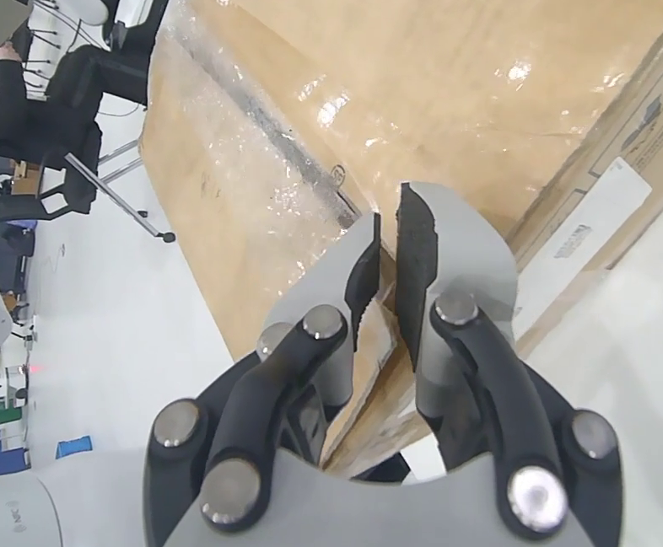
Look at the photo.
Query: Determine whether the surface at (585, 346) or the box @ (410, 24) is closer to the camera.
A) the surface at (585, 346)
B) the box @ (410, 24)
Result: B
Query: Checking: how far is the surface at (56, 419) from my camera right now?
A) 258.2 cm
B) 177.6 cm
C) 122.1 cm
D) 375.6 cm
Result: D
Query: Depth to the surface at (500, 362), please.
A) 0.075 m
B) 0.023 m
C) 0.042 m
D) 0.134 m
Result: A
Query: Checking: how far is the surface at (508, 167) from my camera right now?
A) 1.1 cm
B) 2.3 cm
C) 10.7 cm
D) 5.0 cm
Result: C
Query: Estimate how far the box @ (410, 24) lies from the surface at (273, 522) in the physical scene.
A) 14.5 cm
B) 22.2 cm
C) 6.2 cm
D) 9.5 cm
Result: A
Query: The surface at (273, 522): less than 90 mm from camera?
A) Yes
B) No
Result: A
